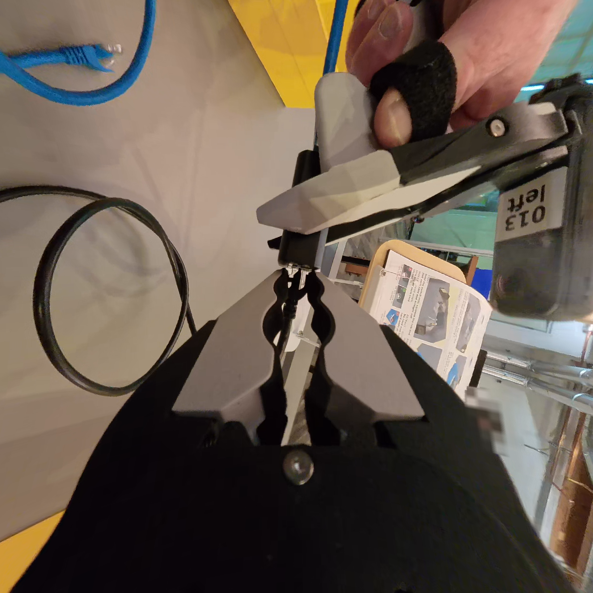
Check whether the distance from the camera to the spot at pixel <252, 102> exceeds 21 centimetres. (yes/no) Yes
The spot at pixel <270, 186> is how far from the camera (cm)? ~39.3 centimetres
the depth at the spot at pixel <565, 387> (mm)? ~2895 millimetres
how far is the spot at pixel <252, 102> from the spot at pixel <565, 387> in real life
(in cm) ~430.0 centimetres
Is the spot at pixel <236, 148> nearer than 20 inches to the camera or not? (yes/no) Yes
